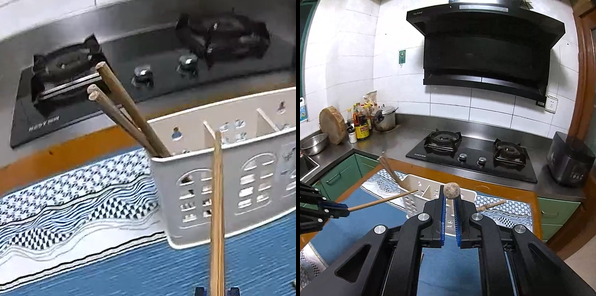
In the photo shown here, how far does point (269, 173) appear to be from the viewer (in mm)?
298

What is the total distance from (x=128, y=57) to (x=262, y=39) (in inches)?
14.46

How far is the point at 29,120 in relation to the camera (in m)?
0.680

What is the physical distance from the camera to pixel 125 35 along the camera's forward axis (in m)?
0.985

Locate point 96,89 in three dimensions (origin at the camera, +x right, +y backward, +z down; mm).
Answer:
(-33, -197, -38)

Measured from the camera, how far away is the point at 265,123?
1.051 ft

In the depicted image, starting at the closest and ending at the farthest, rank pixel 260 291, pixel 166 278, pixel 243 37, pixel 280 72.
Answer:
pixel 260 291 < pixel 166 278 < pixel 280 72 < pixel 243 37

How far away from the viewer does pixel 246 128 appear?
0.333 meters

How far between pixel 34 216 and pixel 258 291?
32.0 centimetres

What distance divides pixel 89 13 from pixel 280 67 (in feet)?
1.951

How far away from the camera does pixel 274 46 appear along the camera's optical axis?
795mm

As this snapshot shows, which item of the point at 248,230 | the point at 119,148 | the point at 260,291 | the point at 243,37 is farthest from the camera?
the point at 243,37

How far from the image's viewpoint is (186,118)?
309 millimetres

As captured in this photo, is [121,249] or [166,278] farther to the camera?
[121,249]

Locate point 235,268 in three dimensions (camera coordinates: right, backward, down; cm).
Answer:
(9.4, -31.5, 13.1)

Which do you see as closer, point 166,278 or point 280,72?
point 166,278

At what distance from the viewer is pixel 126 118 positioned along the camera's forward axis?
0.715 feet

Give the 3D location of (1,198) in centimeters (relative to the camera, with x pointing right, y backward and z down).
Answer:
(-24.1, -47.1, 6.9)

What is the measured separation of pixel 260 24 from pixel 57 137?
604mm

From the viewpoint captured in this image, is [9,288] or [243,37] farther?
[243,37]

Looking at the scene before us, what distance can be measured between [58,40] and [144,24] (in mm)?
280

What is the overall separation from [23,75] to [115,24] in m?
0.324

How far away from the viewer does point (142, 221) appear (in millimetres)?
387
